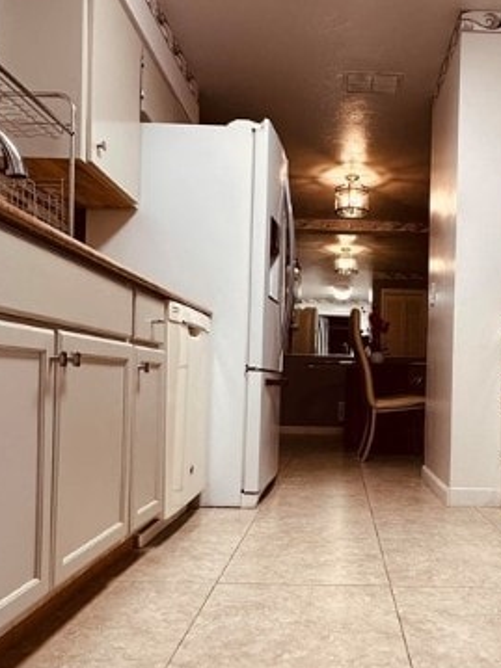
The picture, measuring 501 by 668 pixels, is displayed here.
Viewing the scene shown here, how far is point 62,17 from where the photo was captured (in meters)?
2.42

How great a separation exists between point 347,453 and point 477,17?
3.47 meters

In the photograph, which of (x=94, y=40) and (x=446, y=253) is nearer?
(x=94, y=40)

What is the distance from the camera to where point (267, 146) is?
2.89 m

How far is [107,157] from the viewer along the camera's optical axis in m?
2.57

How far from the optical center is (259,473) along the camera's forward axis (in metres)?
2.85

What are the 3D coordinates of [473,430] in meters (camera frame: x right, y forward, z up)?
(1.05, 2.85, -0.45)

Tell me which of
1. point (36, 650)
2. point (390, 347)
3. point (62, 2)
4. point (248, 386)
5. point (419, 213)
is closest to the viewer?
point (36, 650)

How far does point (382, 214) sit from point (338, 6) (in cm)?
396

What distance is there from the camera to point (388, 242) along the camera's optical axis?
307 inches

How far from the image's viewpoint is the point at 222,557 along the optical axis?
6.52ft

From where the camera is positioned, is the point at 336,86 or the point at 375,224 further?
the point at 375,224

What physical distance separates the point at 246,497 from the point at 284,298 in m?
1.17

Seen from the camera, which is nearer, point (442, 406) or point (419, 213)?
point (442, 406)

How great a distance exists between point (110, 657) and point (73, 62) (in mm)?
1961

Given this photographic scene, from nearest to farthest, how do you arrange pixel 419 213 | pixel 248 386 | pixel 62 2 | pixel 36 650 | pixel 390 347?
pixel 36 650 < pixel 62 2 < pixel 248 386 < pixel 419 213 < pixel 390 347

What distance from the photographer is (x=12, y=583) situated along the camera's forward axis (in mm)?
1163

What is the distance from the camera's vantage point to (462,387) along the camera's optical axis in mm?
2884

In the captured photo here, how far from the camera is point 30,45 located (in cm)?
243

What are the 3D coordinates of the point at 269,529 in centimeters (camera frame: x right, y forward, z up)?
(8, 238, -74)

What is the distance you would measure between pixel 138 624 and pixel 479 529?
1450 mm

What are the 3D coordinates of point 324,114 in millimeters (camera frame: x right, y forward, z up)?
(535, 4468, 1473)

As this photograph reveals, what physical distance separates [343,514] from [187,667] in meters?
1.57
